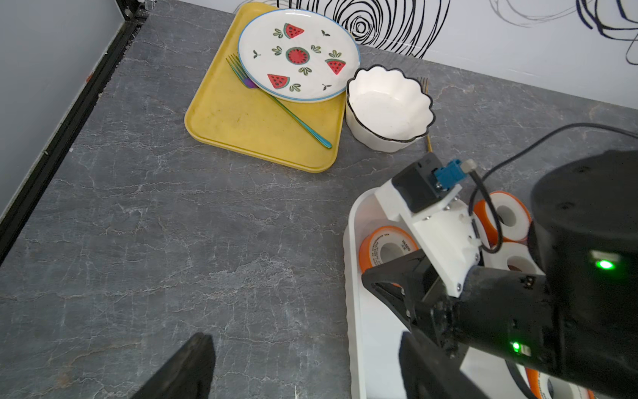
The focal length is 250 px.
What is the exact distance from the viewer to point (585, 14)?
0.472 metres

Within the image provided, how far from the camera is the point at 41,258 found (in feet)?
0.858

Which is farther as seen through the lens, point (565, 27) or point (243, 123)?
point (565, 27)

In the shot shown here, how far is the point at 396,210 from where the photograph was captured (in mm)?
200

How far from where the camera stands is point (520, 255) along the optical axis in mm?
343

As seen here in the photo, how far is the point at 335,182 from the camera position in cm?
37.1

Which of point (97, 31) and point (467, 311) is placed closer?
point (467, 311)

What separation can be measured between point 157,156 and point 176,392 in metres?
0.337

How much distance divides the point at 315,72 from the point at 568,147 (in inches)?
19.11

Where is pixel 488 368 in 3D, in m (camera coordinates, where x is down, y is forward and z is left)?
(0.166, 0.277, -0.177)

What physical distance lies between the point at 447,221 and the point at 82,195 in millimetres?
396

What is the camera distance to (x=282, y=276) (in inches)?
12.00

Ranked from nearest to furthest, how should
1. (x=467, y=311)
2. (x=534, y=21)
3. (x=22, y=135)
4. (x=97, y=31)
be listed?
(x=467, y=311) → (x=22, y=135) → (x=97, y=31) → (x=534, y=21)

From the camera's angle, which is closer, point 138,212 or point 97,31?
point 138,212

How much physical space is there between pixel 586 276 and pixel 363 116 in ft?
1.127

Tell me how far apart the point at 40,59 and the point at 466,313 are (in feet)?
1.876

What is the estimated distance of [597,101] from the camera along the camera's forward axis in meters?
0.575

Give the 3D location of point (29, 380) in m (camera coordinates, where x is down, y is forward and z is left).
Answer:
(0.158, 0.224, 0.271)

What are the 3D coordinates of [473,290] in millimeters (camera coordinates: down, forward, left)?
(60, 187, -109)

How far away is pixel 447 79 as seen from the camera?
50.9 cm

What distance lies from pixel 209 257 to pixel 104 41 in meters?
0.442

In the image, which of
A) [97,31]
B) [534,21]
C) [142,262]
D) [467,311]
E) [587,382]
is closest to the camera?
[587,382]

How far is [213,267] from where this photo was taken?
11.57 inches
